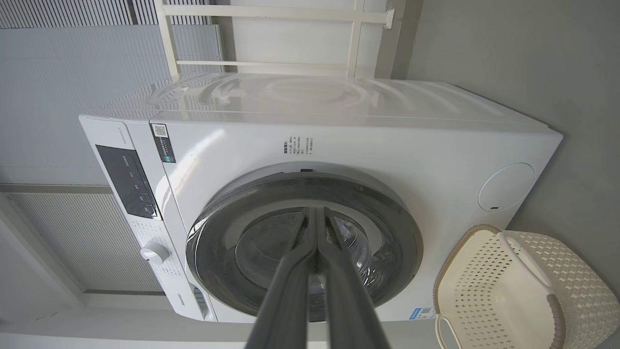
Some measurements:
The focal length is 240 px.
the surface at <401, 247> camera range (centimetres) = 42.2
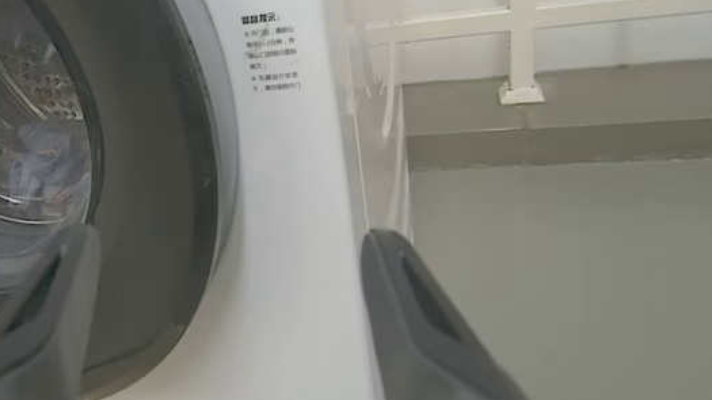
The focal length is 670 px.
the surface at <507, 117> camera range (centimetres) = 117.7
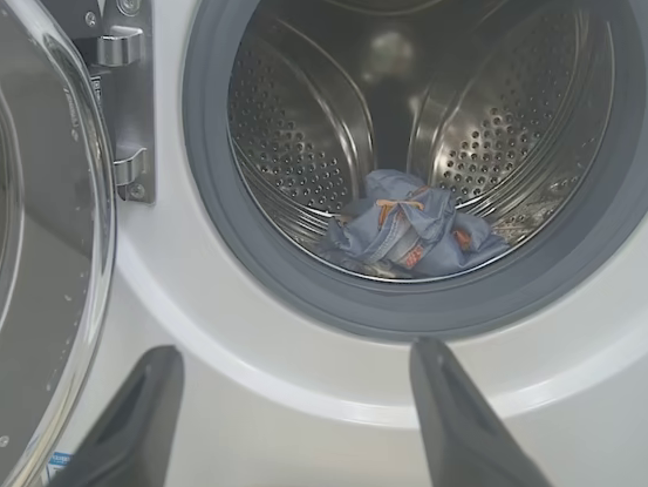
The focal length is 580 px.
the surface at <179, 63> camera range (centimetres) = 34.7
